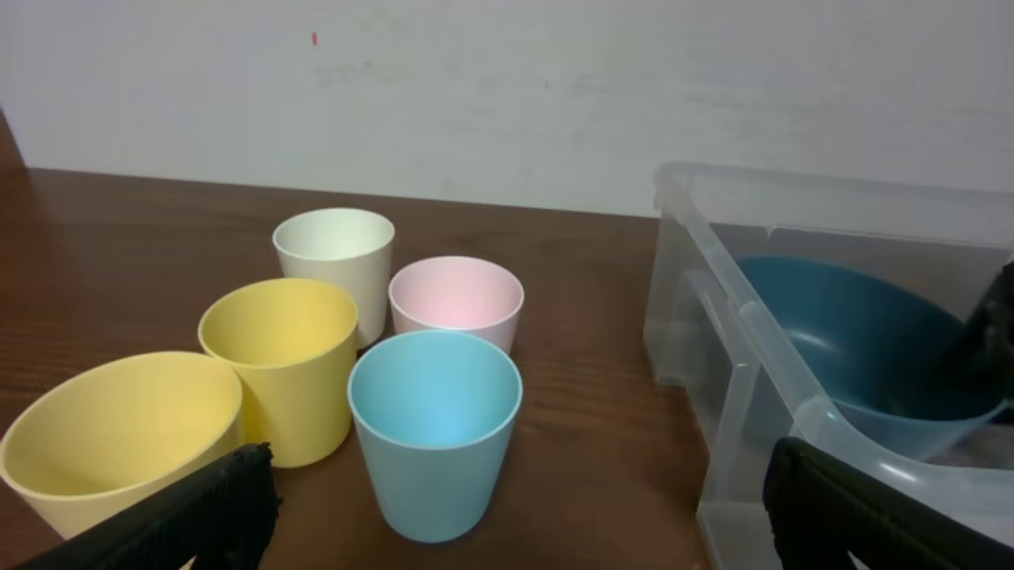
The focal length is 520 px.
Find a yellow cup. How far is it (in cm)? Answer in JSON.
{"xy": [276, 326], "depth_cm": 31.3}
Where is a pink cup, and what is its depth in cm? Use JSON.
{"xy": [455, 293], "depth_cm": 36.9}
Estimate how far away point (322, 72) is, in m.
0.532
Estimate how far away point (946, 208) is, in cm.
36.5
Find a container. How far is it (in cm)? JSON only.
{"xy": [924, 236], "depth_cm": 37.5}
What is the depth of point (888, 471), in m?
0.151
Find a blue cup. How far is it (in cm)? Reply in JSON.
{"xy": [434, 382], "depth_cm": 27.8}
